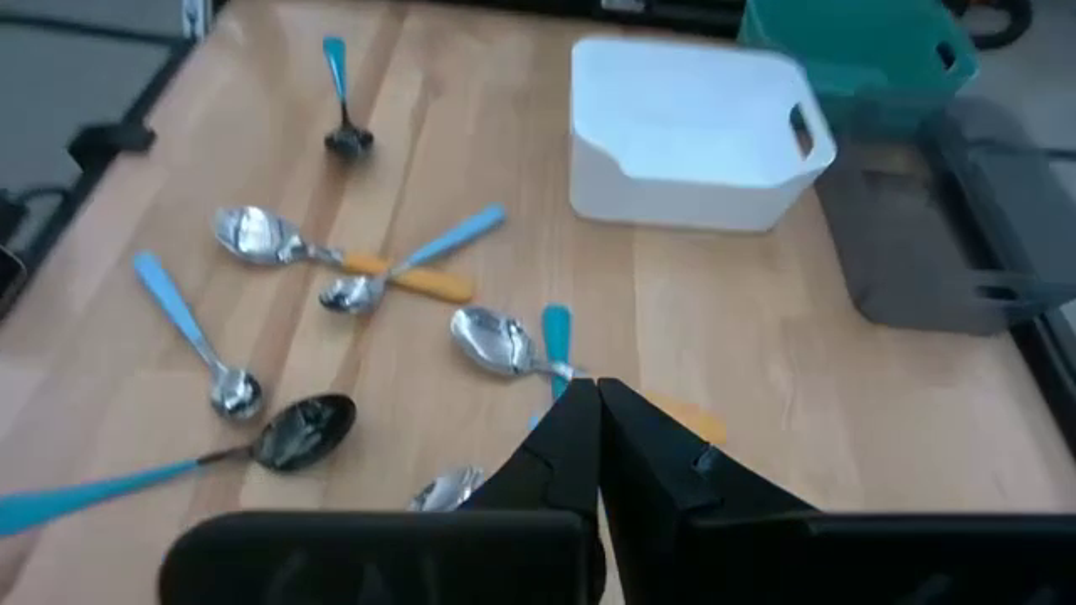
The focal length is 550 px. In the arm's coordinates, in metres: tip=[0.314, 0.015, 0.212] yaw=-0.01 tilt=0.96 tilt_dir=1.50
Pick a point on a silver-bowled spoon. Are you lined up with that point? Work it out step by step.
Silver-bowled spoon: at (503, 343)
Going straight down, the gripper lands at: (527, 572)
Error right in the picture ≈ -0.018 m
Error up in the picture ≈ 0.133 m
Picture right, in the arm's axes = (cos(yaw), sin(yaw)) = (cos(-0.01), sin(-0.01)) = (1.000, -0.010)
Picture up, in the arm's axes = (-sin(yaw), cos(yaw)) = (0.010, 1.000)
Move = error right * picture right + error up * picture up = -0.018 * (1.000, -0.010) + 0.133 * (0.010, 1.000) = (-0.017, 0.133) m
Goal = tip + move = (0.314, 0.015) + (-0.017, 0.133) = (0.297, 0.148) m
Length of the move = sqrt((-0.017)^2 + 0.133^2) = 0.134 m
Lined up (within 0.02 m)? 0.134 >= 0.02, so no
